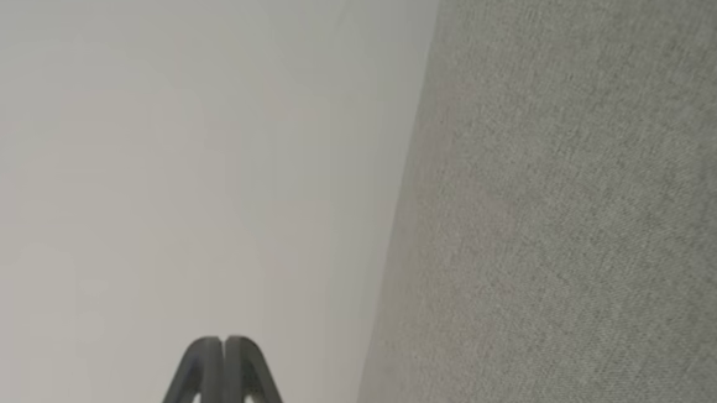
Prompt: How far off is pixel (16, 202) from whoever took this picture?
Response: Pixel (16, 202) sits about 49.8 cm away.

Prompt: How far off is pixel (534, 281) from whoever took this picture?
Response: Pixel (534, 281) sits about 24.5 cm away.

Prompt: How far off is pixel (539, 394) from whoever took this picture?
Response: Pixel (539, 394) sits about 23.6 cm away.

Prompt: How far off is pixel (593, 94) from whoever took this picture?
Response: Pixel (593, 94) sits about 21.9 cm away.

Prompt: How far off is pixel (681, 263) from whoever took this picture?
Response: Pixel (681, 263) sits about 18.0 cm away.

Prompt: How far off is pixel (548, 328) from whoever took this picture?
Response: Pixel (548, 328) sits about 23.3 cm away.

